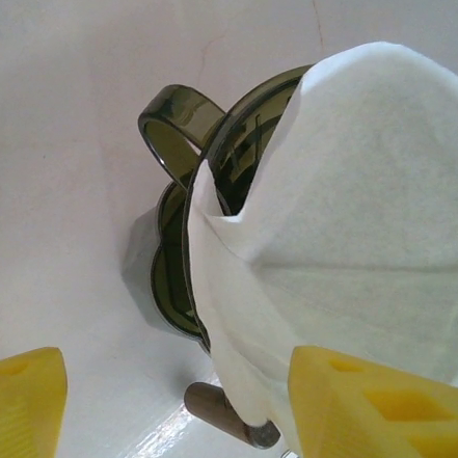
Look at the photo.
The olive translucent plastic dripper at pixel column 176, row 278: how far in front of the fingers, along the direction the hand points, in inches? 2.8 in along the approach axis.
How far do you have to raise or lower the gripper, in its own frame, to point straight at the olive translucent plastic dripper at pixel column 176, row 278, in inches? It's 1.0 in down.
